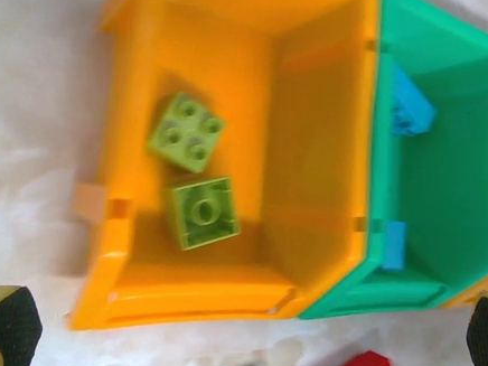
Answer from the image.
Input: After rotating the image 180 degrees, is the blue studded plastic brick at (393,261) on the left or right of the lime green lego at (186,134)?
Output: Left.
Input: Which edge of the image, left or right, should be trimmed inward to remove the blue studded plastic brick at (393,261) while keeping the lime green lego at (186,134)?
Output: Right.
